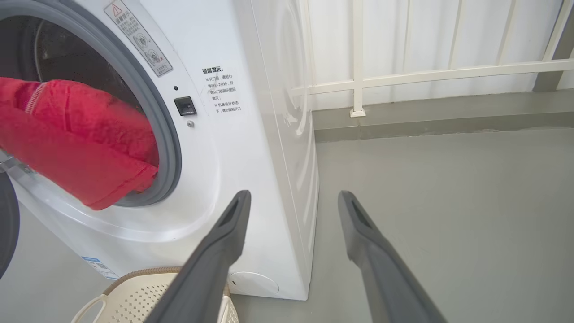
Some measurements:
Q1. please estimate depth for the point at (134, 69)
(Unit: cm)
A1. Around 23.5 cm

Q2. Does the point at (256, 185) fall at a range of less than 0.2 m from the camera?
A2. Nope

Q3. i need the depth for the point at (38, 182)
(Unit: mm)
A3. Around 393 mm

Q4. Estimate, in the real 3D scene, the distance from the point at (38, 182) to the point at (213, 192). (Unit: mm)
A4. Around 377 mm

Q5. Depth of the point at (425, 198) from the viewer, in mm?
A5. Around 601 mm

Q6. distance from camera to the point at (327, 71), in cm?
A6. Around 87.8 cm

